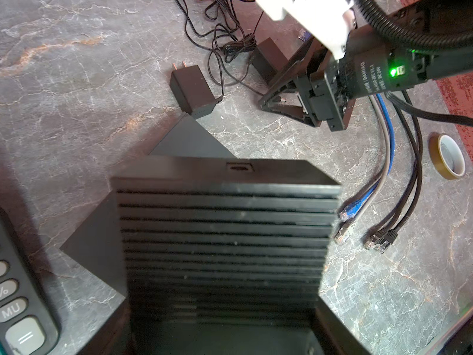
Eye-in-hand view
1. Tell me how far into the scene the grey key at pixel (3, 290) sits, measured from the camera.
(a) 14.0cm
(b) 3.5cm
(c) 5.5cm
(d) 8.8cm
a
2. 3cm of clearance, enough for the plug at pixel (196, 99)?
(a) No
(b) Yes
a
3. How far does the camera sit from the tape roll?
(a) 42.4cm
(b) 10.4cm
(c) 16.6cm
(d) 26.5cm
a
